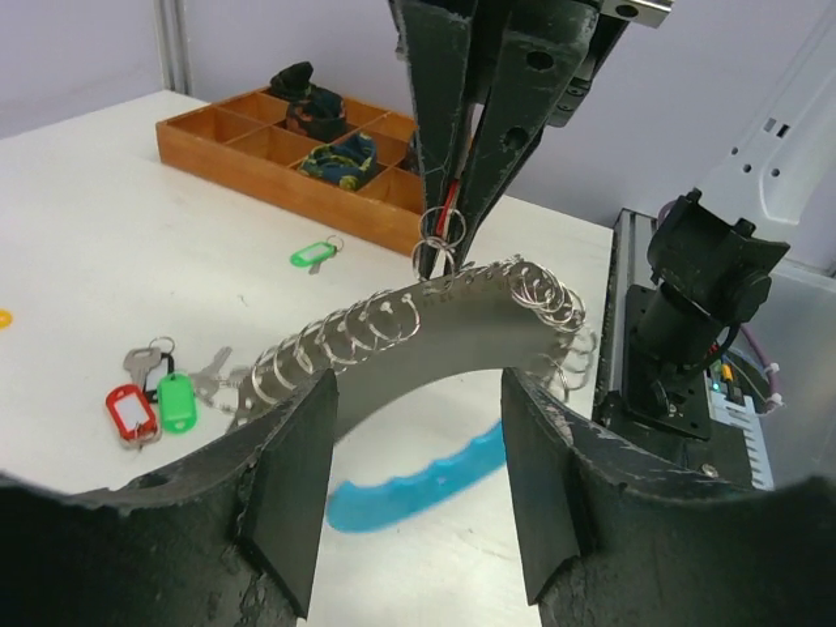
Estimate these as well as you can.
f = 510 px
| the red-tagged key depth along approach from the fingertips | 3.0 inches. |
| the green tag seen at (175, 392) depth along approach from the fingertips | 4.0 inches. |
